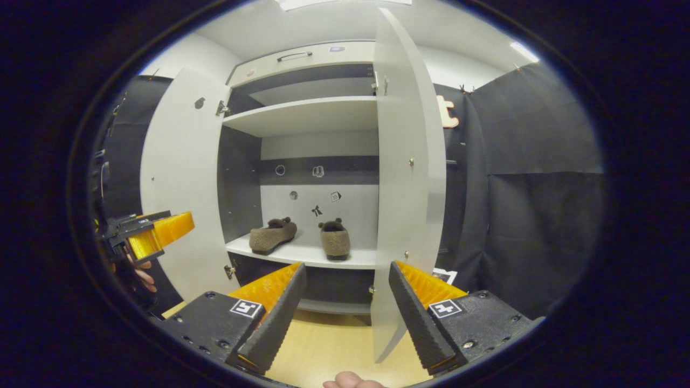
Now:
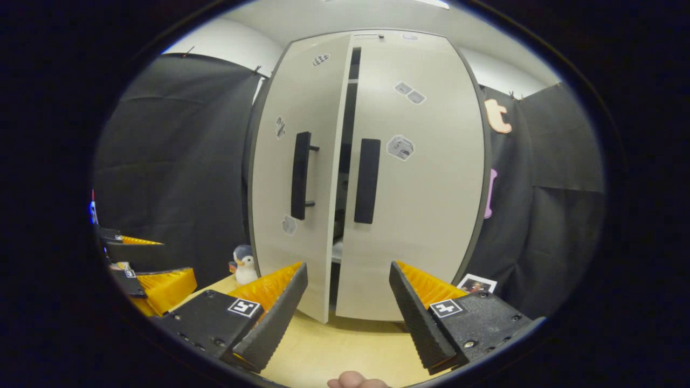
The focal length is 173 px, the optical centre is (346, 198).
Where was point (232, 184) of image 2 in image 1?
hidden
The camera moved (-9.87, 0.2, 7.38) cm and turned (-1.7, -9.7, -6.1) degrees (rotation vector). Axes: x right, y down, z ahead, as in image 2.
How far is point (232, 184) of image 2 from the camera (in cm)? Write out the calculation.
In image 1: hidden, so can't triangulate
Estimated depth ≈ 72.0 cm
